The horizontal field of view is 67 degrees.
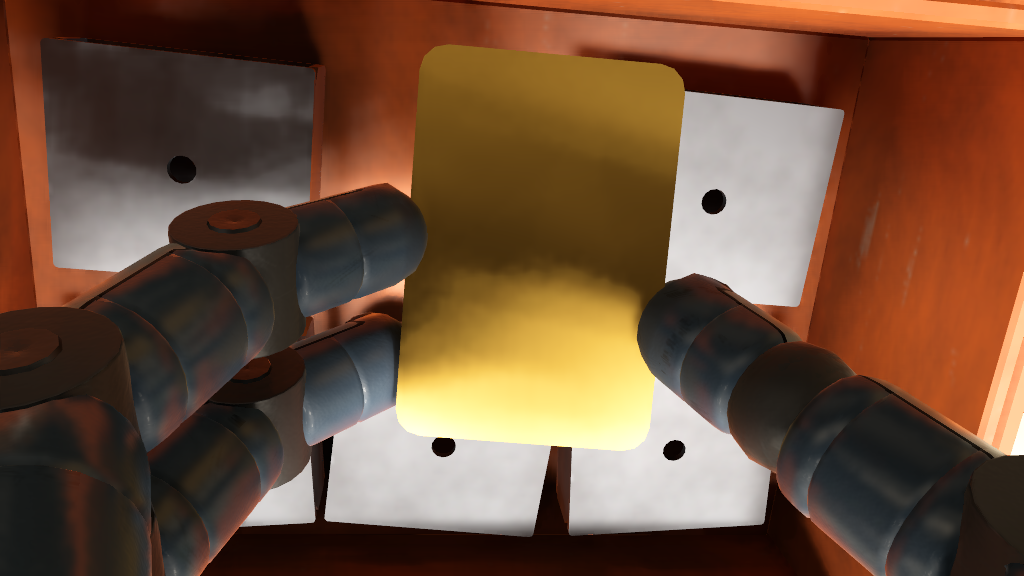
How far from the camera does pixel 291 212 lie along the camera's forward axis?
0.105m

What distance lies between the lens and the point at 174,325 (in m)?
0.083

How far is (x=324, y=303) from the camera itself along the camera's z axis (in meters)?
0.108

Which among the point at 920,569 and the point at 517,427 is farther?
the point at 517,427

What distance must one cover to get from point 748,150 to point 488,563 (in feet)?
0.440

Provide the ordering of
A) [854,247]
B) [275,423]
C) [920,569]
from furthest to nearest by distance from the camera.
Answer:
[854,247] → [275,423] → [920,569]

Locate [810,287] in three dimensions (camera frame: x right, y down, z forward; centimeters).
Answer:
(8.5, 0.0, 22.3)

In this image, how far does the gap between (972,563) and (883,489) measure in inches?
0.43

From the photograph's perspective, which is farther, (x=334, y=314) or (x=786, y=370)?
(x=334, y=314)

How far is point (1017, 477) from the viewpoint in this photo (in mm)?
82

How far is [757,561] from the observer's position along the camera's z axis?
236 mm

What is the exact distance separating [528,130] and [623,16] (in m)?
0.092

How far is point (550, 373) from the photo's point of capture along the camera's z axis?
4.80 inches

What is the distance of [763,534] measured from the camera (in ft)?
0.813

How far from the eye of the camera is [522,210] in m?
0.119

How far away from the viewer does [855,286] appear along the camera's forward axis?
8.10 inches

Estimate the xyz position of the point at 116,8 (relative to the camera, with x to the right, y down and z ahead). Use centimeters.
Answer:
(-9.2, -6.5, 18.2)

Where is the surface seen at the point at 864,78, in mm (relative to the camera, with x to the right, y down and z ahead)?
(93, -55, 206)

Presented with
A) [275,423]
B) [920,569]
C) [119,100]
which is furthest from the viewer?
[119,100]

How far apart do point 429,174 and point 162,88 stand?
8.5 cm

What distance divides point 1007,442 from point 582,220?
0.108 metres

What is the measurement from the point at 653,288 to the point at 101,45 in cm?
12.8

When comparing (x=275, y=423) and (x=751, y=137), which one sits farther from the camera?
(x=751, y=137)
